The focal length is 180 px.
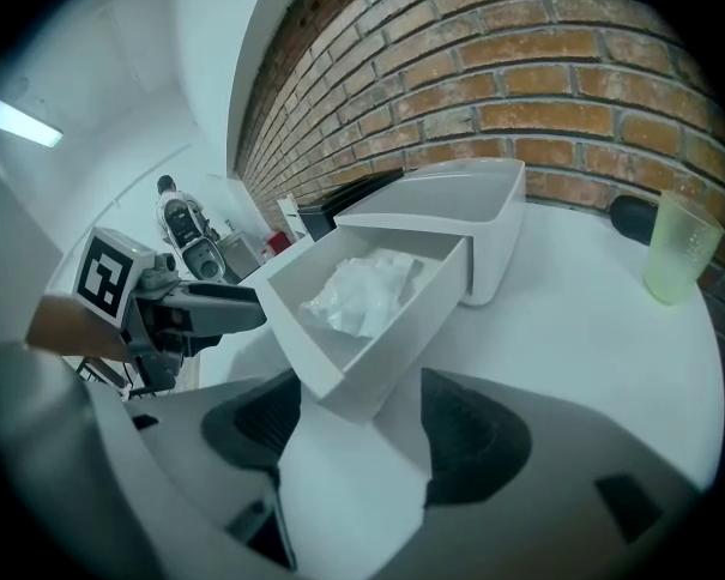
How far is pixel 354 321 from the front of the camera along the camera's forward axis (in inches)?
5.09

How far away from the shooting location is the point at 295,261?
8.02 inches

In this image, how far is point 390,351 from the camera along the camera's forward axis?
0.092 meters

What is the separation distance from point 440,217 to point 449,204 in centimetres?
3.8

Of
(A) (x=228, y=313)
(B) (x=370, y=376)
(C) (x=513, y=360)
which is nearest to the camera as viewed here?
(B) (x=370, y=376)

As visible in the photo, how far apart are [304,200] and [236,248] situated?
1.679 metres

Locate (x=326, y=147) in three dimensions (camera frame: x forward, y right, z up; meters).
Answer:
(0.534, -0.128, 0.505)

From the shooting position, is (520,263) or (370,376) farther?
(520,263)

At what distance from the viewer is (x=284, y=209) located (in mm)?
1094

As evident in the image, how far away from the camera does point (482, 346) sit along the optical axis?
4.93 inches

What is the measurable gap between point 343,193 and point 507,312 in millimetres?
286

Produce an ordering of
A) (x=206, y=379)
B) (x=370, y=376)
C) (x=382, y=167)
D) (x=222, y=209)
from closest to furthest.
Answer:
(x=370, y=376), (x=206, y=379), (x=382, y=167), (x=222, y=209)

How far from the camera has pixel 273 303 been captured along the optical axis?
12.7 cm

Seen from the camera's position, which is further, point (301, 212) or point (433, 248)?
point (301, 212)

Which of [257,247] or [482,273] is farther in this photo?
[257,247]

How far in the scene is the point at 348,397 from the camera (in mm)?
77

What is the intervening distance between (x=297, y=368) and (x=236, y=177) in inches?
110.07

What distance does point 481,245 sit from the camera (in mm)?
111

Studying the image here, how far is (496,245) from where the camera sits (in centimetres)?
11.4

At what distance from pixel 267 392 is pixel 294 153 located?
96.3 cm

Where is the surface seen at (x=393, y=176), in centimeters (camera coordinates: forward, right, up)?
(31.3, 6.1, 22.0)

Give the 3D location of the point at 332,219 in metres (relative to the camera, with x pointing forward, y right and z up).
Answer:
(0.274, -0.048, 0.112)

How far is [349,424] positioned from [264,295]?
122 mm
